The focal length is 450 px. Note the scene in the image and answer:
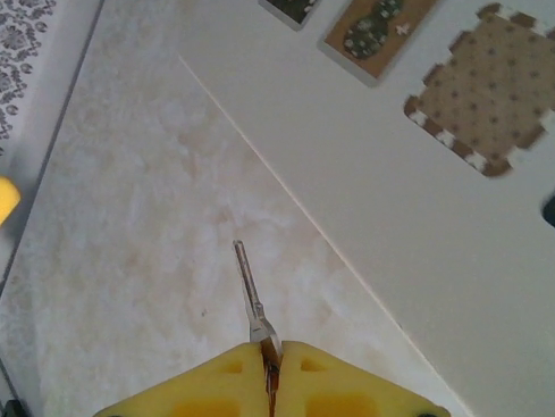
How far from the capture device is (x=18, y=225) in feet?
2.07

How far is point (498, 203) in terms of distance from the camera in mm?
116

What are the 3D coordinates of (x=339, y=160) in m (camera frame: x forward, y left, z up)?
(0.152, -0.021, 0.016)

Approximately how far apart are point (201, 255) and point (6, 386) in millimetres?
353

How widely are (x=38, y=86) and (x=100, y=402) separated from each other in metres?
0.45

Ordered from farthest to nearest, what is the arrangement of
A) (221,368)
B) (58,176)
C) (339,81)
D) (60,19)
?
1. (60,19)
2. (58,176)
3. (339,81)
4. (221,368)

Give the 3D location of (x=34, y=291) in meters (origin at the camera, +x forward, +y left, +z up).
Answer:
(0.504, 0.280, -0.095)

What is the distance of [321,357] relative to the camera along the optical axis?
0.08 meters

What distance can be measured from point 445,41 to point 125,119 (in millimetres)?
378

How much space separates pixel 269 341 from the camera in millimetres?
87

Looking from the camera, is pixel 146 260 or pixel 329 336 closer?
pixel 329 336

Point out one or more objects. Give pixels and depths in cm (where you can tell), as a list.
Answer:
- cream box (445, 206): 12.5 cm
- key (250, 284)

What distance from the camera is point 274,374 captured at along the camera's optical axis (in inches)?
3.11

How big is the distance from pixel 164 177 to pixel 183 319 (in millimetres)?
124

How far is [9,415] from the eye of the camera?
453mm

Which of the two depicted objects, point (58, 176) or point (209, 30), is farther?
point (58, 176)

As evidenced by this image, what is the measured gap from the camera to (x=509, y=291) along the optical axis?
0.363ft

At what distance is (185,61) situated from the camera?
0.770ft
